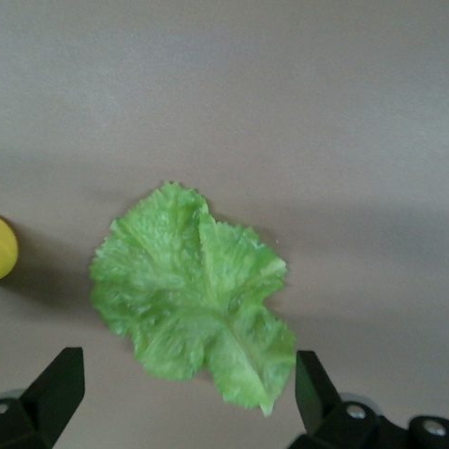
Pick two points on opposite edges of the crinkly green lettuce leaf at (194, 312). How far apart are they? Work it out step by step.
Real size ≈ 11.0 cm
Edge pixels: (152, 374), (252, 229)
Size in the image = sqrt((252 - 152)^2 + (374 - 229)^2) = 176 px
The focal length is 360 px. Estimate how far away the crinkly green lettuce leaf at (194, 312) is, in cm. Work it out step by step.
Distance = focal length * real size / size in the image = 360 * 11.0 / 176 = 22.5 cm
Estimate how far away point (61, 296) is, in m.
0.248
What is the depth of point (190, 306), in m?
0.235
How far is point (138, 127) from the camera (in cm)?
22.4
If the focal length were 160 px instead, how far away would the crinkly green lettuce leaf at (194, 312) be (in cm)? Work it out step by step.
Distance = focal length * real size / size in the image = 160 * 11.0 / 176 = 10.0 cm
